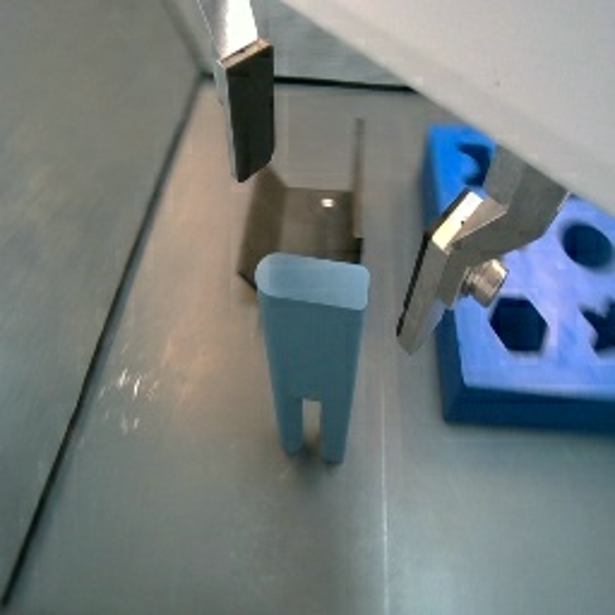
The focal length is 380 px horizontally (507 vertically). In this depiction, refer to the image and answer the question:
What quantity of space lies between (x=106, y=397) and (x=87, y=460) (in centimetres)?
4.0

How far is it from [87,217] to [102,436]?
0.516 ft

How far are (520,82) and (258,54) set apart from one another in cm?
10.6

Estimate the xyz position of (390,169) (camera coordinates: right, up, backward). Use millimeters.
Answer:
(105, 123, -437)

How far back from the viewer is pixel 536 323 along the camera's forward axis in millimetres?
288

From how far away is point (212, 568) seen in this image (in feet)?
0.840

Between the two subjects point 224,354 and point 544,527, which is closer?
point 544,527

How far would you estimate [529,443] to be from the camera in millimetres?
290

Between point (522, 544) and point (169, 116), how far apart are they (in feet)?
1.592

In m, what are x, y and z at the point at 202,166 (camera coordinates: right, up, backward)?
(-0.116, 0.128, -0.447)

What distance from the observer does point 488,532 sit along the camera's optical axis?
0.862ft

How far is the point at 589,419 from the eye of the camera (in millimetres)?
274

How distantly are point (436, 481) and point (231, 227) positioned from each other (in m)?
0.267

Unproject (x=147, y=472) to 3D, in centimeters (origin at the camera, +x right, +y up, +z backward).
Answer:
(-11.7, -9.3, -28.6)

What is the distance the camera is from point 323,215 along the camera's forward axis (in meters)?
0.395

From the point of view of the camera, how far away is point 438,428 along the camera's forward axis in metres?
0.297

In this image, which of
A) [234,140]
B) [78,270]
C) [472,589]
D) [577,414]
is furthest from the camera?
[78,270]

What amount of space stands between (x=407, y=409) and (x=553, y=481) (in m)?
0.111

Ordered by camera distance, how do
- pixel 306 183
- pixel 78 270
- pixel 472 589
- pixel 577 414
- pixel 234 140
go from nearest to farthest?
1. pixel 234 140
2. pixel 472 589
3. pixel 577 414
4. pixel 78 270
5. pixel 306 183

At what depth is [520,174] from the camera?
0.268 ft

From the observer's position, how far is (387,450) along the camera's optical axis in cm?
29.0

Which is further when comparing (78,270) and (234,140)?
(78,270)

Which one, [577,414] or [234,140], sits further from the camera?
[577,414]
